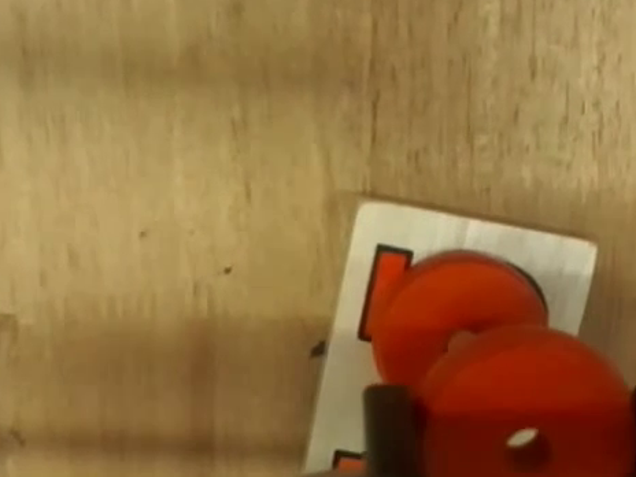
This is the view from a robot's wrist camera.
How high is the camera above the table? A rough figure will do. 222 millimeters.
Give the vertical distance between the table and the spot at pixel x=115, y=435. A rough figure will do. 0 millimeters.
